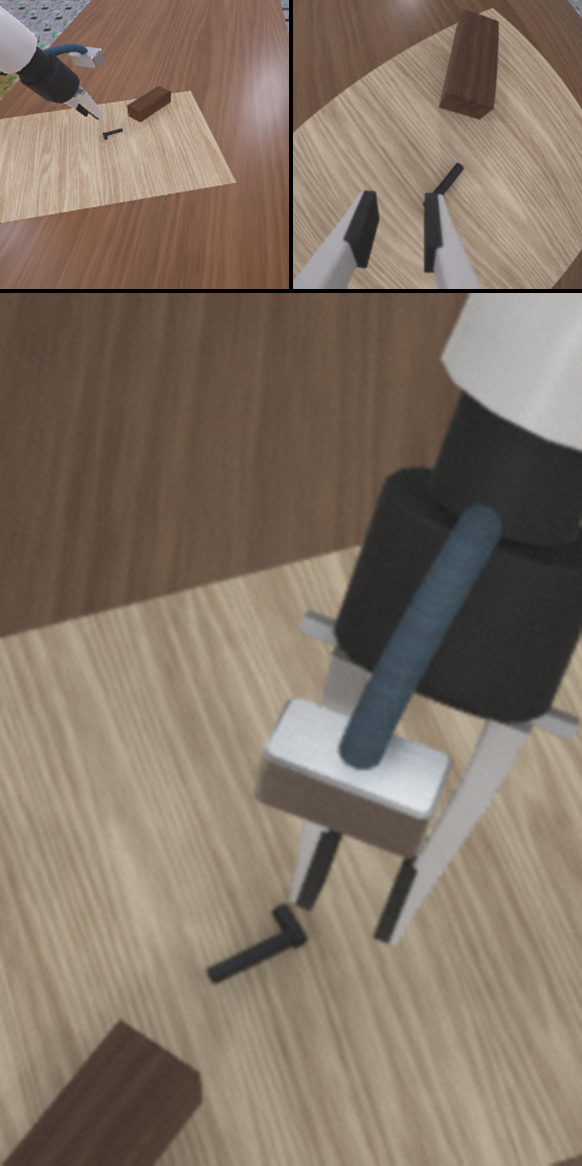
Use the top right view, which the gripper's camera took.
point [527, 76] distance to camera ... 7.0 in.
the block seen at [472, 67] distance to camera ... 5.2 in.
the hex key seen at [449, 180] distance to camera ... 5.4 in.
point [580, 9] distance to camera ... 57.4 in.
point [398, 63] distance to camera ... 6.1 in.
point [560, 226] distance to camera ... 6.2 in.
